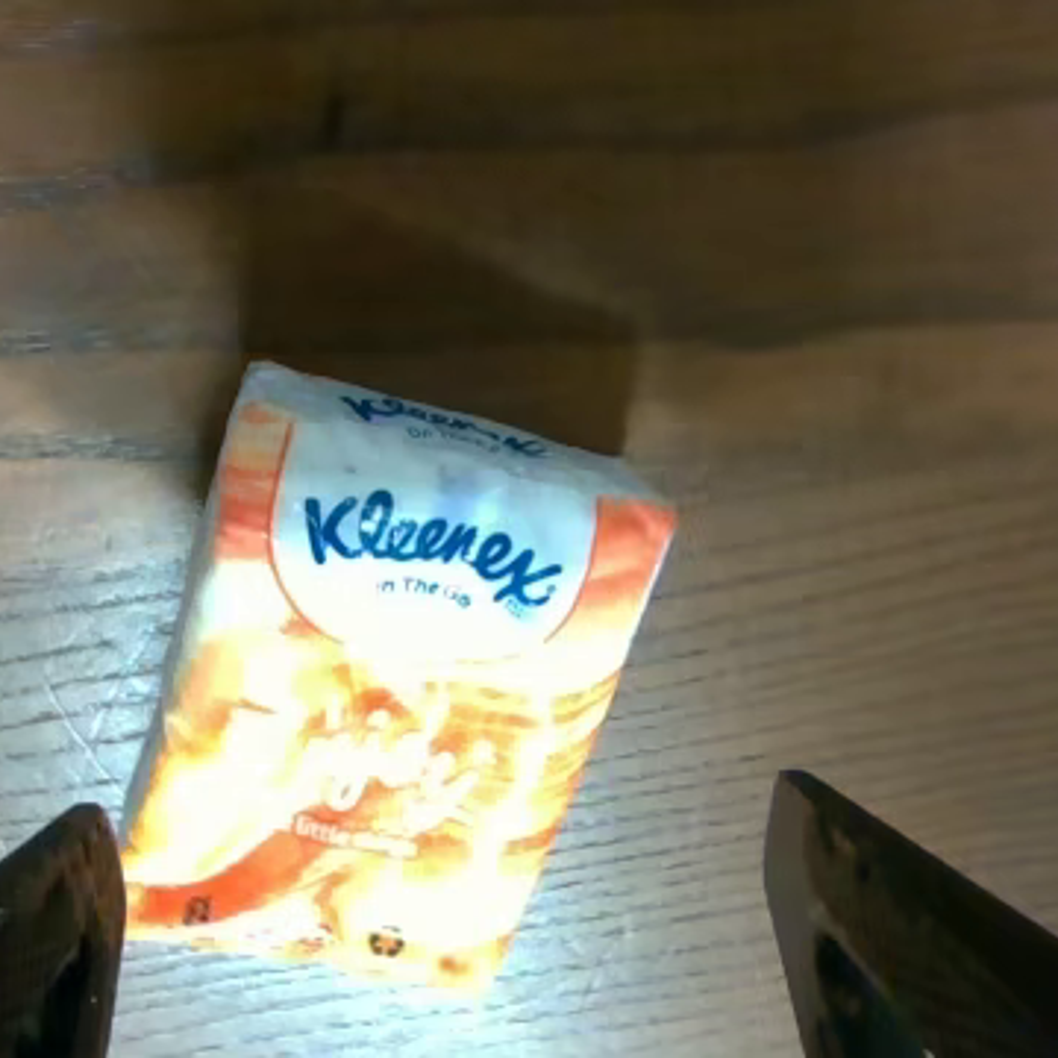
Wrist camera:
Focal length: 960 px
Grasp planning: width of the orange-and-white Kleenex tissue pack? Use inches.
~2.0 in.
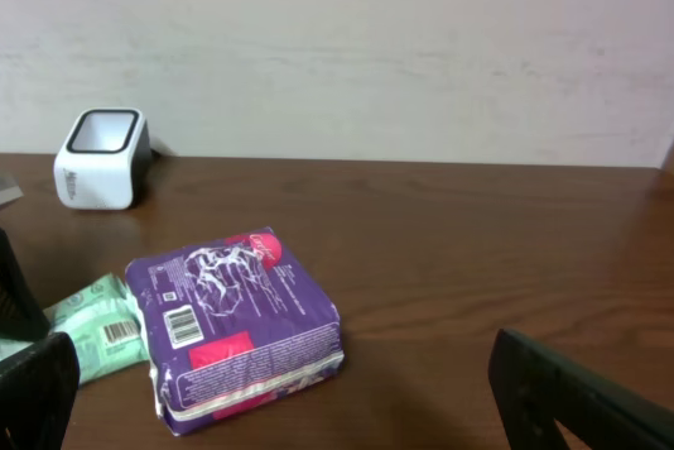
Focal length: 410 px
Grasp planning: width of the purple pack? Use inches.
~4.5 in.
